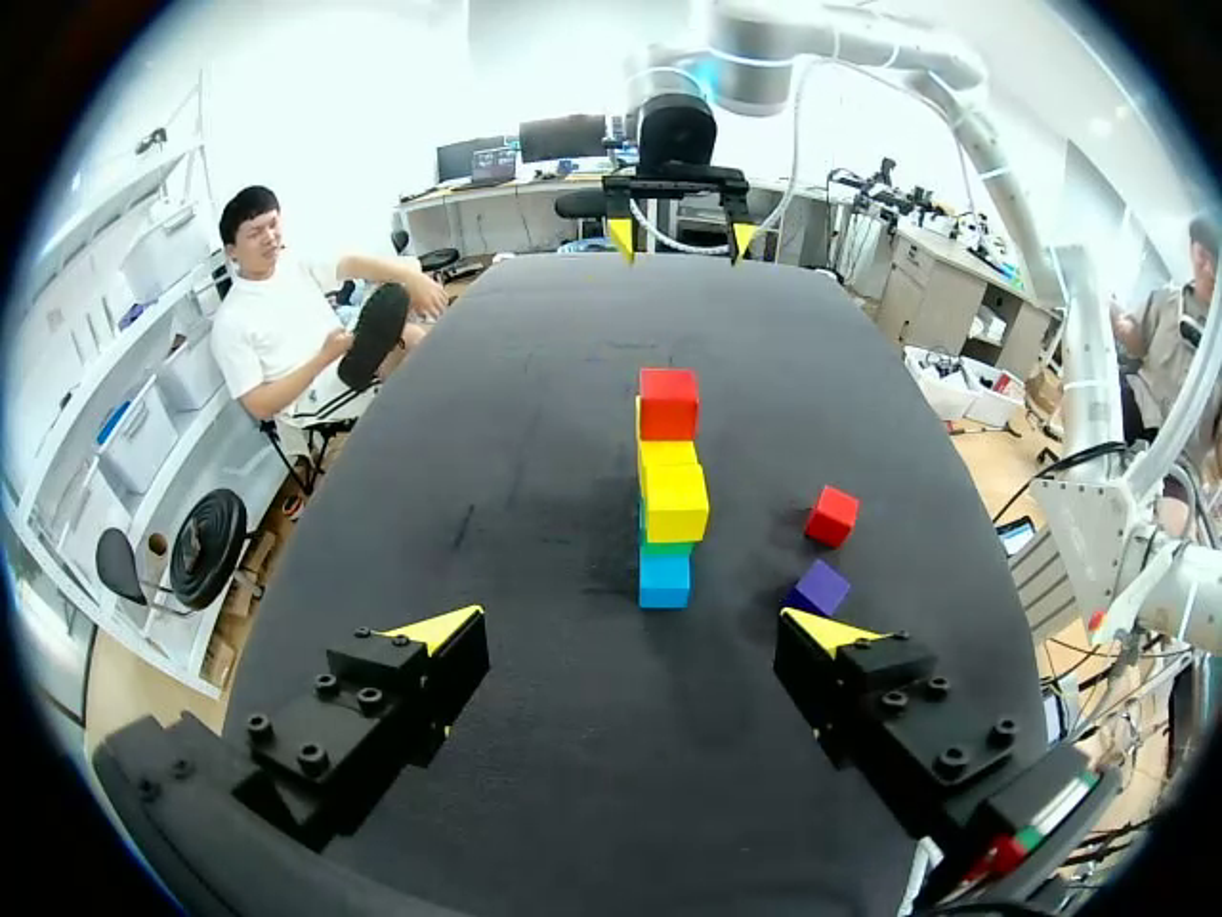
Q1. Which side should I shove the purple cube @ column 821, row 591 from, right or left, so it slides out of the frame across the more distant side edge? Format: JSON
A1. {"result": "right"}

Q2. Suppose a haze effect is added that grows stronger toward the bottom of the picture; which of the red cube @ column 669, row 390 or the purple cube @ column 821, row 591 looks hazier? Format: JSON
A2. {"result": "the purple cube"}

